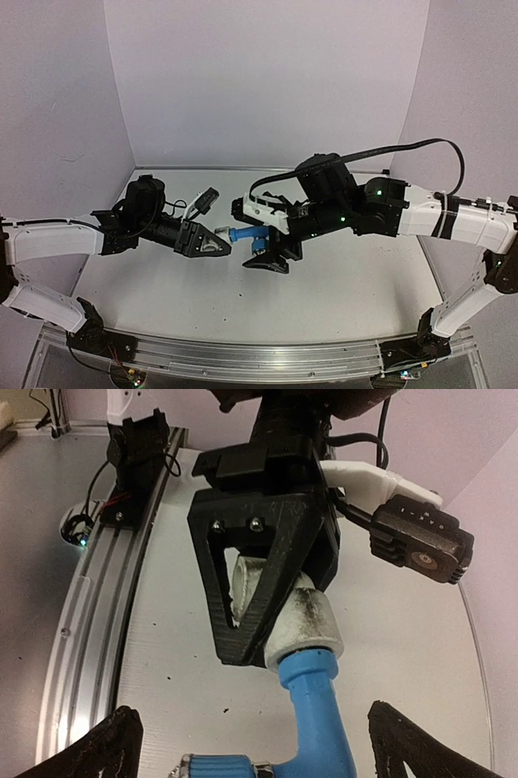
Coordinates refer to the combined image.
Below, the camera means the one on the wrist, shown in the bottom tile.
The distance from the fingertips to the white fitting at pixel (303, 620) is 5 cm.
